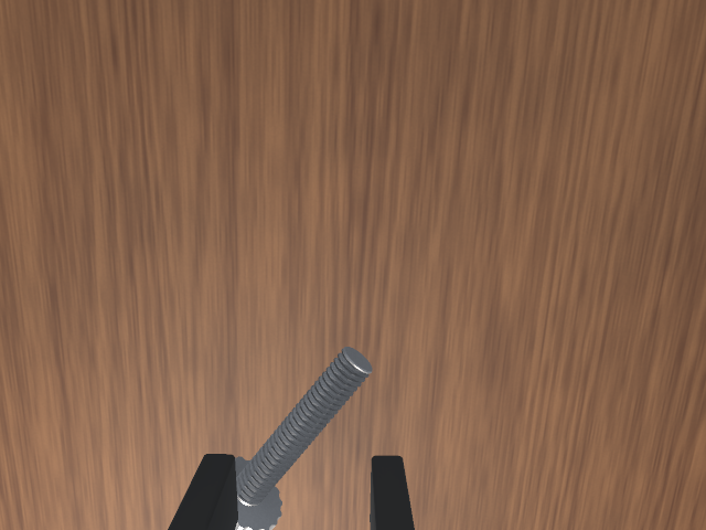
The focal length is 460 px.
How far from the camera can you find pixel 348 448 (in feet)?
0.55

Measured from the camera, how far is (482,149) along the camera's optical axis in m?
0.14

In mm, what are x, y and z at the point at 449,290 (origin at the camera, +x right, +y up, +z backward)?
(32, -9, -153)

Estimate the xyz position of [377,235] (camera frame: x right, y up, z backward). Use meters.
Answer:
(0.008, 0.010, -0.149)

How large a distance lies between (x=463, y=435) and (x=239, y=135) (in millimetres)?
129

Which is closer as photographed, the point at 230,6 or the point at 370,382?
the point at 230,6

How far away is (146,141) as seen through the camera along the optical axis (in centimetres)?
14.3

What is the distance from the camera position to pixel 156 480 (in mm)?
170

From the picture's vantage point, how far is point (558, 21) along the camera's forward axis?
13.5 centimetres

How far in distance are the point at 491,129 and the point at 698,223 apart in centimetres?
7.5

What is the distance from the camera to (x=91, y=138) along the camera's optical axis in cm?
14.3

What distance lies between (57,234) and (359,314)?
0.10 m

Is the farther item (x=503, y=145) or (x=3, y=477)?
(x=3, y=477)

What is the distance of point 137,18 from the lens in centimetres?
13.5

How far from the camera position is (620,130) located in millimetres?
142

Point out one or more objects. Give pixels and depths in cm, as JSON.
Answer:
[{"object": "bolt", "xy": [295, 441], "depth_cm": 14.4}]

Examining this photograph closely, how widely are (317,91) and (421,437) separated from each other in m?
0.12
